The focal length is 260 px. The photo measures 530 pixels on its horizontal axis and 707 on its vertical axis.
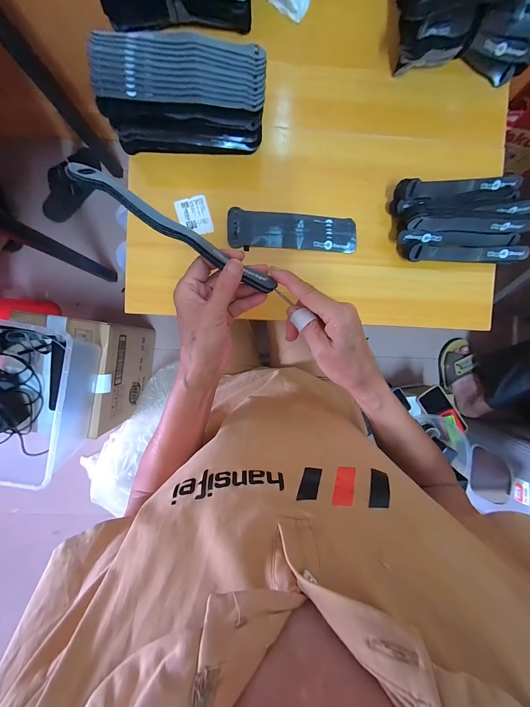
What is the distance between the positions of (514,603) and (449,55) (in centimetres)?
65.7

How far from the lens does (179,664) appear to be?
0.116 metres

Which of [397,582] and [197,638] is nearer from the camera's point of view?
[197,638]

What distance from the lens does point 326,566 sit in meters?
0.155

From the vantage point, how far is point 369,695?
0.112 meters

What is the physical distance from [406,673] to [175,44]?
0.565 meters

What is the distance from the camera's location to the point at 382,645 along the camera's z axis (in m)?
0.116

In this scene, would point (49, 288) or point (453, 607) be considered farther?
point (49, 288)

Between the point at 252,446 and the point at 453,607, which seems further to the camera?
the point at 252,446

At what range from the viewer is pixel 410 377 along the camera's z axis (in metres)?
0.923

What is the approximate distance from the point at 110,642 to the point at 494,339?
136.6 cm

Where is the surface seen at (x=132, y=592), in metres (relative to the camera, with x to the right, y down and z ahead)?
(-0.085, 0.152, 0.163)

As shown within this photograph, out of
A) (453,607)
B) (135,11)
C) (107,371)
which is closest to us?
(453,607)

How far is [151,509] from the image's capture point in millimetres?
210

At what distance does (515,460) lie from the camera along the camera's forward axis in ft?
2.403

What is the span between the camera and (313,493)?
20.5 centimetres

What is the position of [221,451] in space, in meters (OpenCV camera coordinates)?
(-0.042, 0.095, 0.249)

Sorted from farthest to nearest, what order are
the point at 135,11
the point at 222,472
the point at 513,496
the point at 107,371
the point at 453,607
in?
the point at 513,496 > the point at 107,371 > the point at 135,11 > the point at 222,472 > the point at 453,607

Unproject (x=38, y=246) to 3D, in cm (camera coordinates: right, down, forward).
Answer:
(-53.2, -25.1, 60.2)

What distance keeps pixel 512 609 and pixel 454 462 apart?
0.710 metres

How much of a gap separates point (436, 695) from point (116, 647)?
16.0cm

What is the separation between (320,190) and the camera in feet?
1.510

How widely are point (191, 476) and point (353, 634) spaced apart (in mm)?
154
